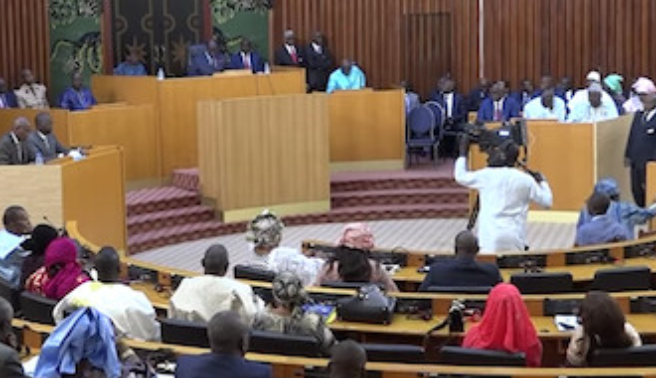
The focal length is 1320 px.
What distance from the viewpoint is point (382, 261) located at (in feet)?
29.6

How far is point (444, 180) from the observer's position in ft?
51.2

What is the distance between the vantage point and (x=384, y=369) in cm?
600

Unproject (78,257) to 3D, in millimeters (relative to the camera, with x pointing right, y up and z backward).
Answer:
(-1611, -444, -8440)

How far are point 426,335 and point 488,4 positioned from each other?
1151cm

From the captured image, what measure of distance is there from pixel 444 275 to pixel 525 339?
126 centimetres

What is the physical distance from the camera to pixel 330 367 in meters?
5.04

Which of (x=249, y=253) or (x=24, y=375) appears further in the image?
(x=249, y=253)

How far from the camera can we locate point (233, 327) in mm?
5205

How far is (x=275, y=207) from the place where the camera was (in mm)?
14337

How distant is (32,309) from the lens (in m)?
7.25

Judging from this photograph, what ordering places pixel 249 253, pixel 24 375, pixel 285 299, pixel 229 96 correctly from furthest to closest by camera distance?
1. pixel 229 96
2. pixel 249 253
3. pixel 285 299
4. pixel 24 375

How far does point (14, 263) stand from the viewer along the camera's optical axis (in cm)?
839

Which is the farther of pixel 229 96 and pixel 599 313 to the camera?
pixel 229 96

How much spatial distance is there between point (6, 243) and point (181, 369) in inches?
140

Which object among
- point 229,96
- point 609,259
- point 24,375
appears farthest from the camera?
point 229,96

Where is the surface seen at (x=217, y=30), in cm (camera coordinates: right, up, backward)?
(-151, 216, -1801)

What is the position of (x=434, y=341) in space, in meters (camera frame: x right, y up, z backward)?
(0.57, -0.83, -7.25)

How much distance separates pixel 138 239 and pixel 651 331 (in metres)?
6.95

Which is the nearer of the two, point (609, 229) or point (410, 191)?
point (609, 229)

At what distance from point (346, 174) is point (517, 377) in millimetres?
10076

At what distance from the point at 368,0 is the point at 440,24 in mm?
1037

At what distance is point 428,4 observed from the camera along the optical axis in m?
18.2
